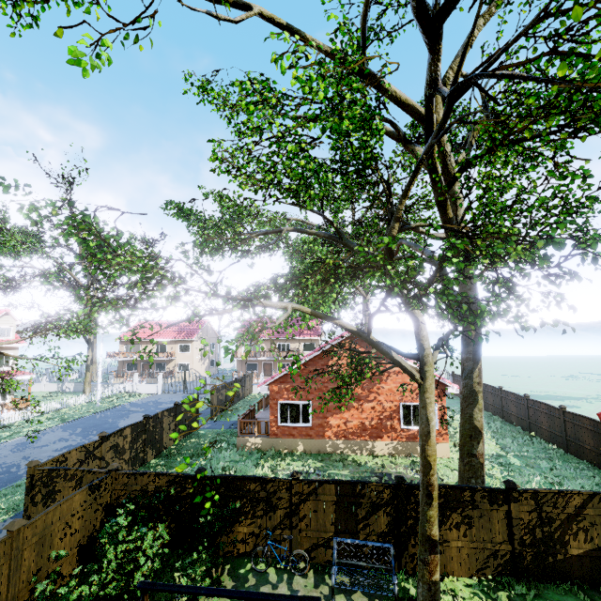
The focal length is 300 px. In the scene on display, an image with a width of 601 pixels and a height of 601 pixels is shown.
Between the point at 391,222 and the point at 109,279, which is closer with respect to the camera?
the point at 109,279

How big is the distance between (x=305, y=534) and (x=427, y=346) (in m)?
6.63

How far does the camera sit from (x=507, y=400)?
22.6m

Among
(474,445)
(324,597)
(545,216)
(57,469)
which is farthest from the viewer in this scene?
(474,445)

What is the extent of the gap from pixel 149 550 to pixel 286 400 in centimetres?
1092

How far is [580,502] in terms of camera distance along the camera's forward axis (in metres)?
8.16

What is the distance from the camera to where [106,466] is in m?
13.4

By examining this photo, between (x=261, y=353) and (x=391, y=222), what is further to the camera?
(x=261, y=353)

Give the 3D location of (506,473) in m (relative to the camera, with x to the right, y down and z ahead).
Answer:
(9.76, 8.20, 14.23)

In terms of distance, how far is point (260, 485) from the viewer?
9250 millimetres

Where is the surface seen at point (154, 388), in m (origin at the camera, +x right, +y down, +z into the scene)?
(-18.27, 10.98, 37.59)

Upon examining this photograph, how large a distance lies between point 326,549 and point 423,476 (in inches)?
161

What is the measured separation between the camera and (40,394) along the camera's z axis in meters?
36.5

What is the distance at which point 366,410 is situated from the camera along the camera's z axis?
56.2 feet

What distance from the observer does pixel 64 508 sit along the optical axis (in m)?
8.08

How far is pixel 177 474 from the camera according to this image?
9562 mm

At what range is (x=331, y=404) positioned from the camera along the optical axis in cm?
1742

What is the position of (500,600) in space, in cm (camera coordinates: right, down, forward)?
(500, 749, 750)

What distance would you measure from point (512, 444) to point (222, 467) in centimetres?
1667

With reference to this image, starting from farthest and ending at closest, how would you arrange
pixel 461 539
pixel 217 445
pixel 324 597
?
pixel 217 445 > pixel 461 539 > pixel 324 597

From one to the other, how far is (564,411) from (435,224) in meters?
18.6

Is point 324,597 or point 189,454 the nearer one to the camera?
point 324,597

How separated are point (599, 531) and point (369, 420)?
9.92 metres
